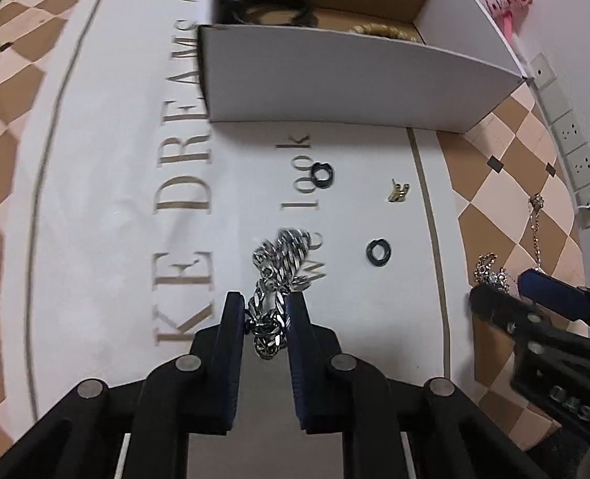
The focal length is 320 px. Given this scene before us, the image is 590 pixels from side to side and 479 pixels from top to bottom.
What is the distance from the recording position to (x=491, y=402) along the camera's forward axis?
0.161 metres

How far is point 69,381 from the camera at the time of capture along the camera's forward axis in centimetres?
11.9

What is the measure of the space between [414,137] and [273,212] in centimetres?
10.7

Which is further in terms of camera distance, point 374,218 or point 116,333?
point 374,218

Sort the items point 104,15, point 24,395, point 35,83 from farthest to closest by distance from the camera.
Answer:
point 104,15 → point 35,83 → point 24,395

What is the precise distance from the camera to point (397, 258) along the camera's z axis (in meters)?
0.168

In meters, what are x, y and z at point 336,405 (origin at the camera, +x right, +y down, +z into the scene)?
(0.011, 0.039, 0.069)

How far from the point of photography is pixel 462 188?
19.0 cm

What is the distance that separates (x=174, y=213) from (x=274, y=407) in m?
0.107

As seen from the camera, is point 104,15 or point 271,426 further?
point 104,15

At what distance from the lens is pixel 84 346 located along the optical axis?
0.412 feet

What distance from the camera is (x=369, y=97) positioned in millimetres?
158

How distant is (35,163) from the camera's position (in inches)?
5.44

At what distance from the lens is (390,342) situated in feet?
0.516

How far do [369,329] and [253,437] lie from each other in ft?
0.258

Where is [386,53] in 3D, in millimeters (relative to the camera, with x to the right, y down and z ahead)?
(43, -81, 122)

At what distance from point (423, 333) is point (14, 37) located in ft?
1.229

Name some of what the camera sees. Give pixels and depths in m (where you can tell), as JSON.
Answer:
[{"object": "thick silver chain", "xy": [278, 270]}, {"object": "power strip", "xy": [569, 133]}, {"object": "gold bead bracelet", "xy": [381, 31]}, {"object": "white box", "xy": [339, 80], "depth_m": 0.141}, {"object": "black bracelet", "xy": [271, 4]}]
